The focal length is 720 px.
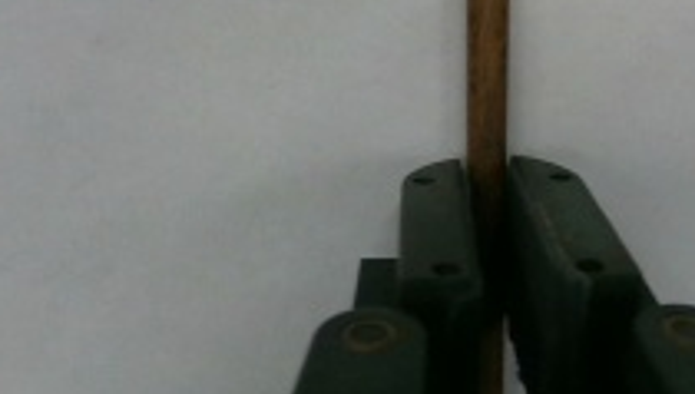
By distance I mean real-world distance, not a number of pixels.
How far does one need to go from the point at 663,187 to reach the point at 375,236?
45 mm

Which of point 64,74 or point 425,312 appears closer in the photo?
point 425,312

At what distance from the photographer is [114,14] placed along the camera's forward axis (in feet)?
0.352

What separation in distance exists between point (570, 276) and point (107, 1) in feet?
0.253

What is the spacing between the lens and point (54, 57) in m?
0.109

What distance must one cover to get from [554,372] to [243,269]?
2.16 inches

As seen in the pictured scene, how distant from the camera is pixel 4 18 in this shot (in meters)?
0.109

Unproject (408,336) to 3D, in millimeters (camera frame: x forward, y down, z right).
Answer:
(68, 13, 6)

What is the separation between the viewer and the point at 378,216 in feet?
0.359

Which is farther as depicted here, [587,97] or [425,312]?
[587,97]

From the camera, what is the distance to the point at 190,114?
0.109m

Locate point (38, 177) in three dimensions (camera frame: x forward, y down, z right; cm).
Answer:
(11.3, -0.3, -4.6)

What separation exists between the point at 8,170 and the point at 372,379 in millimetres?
75

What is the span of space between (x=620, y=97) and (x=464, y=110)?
0.023 meters

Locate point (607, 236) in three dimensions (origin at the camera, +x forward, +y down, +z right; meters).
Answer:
(0.075, 0.004, 0.028)

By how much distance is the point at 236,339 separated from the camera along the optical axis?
4.51 inches

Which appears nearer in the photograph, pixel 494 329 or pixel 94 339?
pixel 494 329

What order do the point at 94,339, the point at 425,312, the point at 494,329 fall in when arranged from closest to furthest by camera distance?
the point at 425,312, the point at 494,329, the point at 94,339

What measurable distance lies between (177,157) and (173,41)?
0.67 inches

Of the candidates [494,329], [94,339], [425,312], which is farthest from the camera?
[94,339]

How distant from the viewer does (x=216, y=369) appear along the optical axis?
116 millimetres

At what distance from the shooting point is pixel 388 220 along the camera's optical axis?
10.9 cm

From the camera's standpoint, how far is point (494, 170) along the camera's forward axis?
3.90 inches
